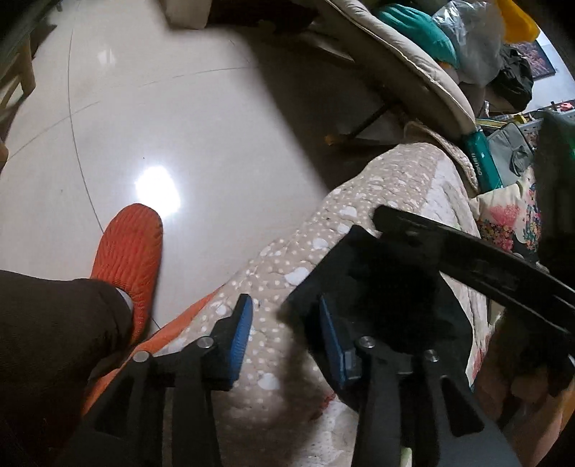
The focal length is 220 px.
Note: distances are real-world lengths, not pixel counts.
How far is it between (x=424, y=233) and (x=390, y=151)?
1.039ft

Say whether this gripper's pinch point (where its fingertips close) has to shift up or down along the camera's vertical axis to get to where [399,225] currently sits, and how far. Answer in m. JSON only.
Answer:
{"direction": "up", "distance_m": 0.045}

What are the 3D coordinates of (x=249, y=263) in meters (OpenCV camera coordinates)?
(-0.028, 0.016, 0.166)

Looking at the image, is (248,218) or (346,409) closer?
(346,409)

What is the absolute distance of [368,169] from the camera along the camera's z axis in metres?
0.29

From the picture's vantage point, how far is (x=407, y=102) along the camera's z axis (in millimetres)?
373

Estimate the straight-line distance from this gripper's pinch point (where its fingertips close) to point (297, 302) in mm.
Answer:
18

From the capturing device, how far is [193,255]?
410 mm

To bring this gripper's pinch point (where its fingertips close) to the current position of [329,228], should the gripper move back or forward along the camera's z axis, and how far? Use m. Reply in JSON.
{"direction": "forward", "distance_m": 0.063}

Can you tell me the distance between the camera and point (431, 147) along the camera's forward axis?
14.13 inches

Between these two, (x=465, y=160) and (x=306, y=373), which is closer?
(x=306, y=373)

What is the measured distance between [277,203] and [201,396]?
19.92 inches

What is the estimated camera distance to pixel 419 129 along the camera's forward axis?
39.0 cm

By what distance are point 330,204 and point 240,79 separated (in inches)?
23.17

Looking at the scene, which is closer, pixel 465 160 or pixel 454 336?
pixel 454 336

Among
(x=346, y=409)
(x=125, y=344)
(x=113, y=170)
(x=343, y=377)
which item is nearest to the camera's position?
(x=343, y=377)

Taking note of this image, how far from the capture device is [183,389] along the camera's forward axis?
0.05 m

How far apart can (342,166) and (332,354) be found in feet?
2.33

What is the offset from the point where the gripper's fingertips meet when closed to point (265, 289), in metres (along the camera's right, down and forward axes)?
(-0.015, -0.001, 0.022)

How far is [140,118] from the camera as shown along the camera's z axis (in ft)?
1.21

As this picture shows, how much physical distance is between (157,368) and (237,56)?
84.4 centimetres

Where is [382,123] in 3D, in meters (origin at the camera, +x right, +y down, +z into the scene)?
(0.497, -0.617, 0.955)

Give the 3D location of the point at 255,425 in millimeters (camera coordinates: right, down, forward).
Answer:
(-18, 108, 96)

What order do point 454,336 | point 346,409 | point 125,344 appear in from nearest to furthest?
point 346,409 < point 454,336 < point 125,344

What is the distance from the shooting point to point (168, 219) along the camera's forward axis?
1.285 ft

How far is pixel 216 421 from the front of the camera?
0.09 m

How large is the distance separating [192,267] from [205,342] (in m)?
0.36
